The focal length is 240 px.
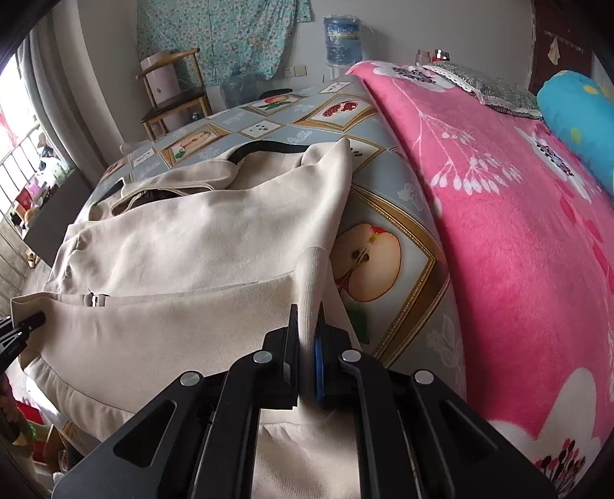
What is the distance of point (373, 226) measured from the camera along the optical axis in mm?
194

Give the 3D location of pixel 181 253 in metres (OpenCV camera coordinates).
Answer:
(-0.114, -0.001, 0.201)

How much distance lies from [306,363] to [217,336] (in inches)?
2.90

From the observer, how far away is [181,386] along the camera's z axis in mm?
62

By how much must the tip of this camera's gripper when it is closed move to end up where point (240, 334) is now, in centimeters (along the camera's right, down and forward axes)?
(-4.0, 1.3, 0.7)

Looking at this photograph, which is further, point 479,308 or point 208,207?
point 208,207

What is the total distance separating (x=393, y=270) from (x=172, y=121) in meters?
1.893

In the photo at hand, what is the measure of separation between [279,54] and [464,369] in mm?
1945

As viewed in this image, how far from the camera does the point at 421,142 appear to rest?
0.882 ft

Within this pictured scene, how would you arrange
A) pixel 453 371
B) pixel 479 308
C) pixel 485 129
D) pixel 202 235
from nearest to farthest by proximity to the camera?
pixel 453 371 < pixel 479 308 < pixel 202 235 < pixel 485 129

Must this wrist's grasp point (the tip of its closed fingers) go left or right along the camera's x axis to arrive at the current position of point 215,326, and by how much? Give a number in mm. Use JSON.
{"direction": "left", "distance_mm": 59}

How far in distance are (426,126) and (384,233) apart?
226 millimetres

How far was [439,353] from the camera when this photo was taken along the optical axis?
129 mm

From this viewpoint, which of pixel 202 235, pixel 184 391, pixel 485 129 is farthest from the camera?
pixel 485 129

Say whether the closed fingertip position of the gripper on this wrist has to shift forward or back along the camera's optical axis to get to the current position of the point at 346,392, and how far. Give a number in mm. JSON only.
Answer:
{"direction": "back", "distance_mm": 61}

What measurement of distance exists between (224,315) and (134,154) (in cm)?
57.5

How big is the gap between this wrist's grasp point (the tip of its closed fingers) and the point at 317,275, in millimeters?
26

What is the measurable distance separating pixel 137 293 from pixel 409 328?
231 mm

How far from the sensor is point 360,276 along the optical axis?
174 mm

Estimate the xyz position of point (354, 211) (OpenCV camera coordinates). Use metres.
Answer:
(0.046, -0.039, 0.210)

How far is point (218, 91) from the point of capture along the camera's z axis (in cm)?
144.8

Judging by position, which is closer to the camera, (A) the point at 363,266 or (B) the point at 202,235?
(A) the point at 363,266

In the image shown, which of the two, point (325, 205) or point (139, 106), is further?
point (139, 106)

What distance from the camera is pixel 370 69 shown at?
46.5 cm

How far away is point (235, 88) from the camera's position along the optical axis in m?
1.335

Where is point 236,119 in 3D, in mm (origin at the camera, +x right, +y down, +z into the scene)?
(-145, -289, 434)

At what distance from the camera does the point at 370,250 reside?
18.3 centimetres
